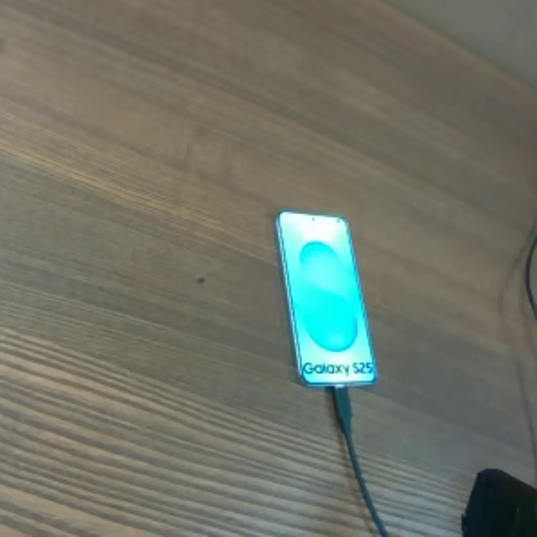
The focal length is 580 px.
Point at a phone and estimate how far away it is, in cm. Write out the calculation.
Pixel: (320, 273)
Endpoints: (311, 215), (340, 385)
Size in pixels = √((340 - 311)² + (385 - 215)²) = 172 px
Real size ≈ 14.3 cm
Distance from the camera = focal length · real size / size in pixels = 580 · 14.3 / 172 = 48.2 cm
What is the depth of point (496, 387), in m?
0.516
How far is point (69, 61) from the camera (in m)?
0.457
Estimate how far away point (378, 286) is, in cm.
50.2
